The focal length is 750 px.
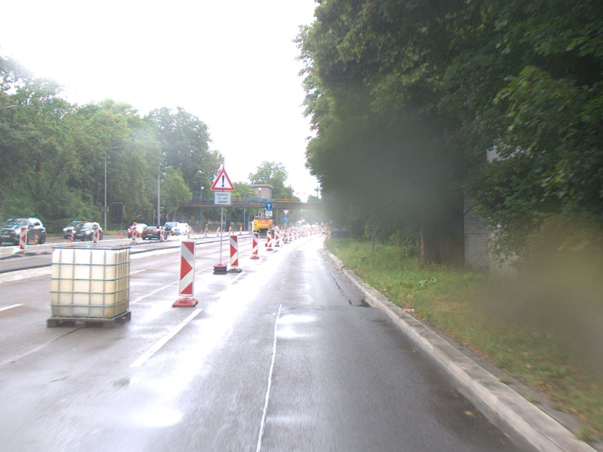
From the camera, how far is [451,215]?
24935mm

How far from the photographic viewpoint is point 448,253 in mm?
25101

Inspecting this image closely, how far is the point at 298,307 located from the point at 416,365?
6.36m

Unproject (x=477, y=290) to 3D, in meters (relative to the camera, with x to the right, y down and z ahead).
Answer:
(3.42, 1.19, 14.61)

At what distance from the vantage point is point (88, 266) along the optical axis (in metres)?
11.6

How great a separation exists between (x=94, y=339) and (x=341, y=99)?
1458 cm

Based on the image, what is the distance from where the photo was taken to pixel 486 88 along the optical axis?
1293 cm

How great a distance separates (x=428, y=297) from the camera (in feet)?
45.7

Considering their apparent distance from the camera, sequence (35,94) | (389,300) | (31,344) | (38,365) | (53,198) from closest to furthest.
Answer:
(38,365), (31,344), (389,300), (35,94), (53,198)

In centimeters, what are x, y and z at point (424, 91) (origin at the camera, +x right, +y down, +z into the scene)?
(335, -349, 2046)

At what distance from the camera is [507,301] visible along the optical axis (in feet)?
40.1

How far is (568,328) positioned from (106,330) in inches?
260

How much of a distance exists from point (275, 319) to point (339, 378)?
5241mm

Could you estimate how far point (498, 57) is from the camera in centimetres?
1151

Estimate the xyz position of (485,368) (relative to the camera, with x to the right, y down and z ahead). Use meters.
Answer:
(1.87, 1.38, 7.62)

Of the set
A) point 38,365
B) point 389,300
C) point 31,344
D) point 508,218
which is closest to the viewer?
point 38,365

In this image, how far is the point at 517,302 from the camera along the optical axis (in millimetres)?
12944

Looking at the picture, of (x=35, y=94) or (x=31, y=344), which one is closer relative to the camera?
(x=31, y=344)

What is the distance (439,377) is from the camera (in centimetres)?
804

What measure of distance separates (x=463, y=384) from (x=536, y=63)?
5552 millimetres

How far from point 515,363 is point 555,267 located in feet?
14.0

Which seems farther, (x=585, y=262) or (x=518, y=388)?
(x=585, y=262)

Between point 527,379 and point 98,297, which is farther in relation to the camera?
point 98,297
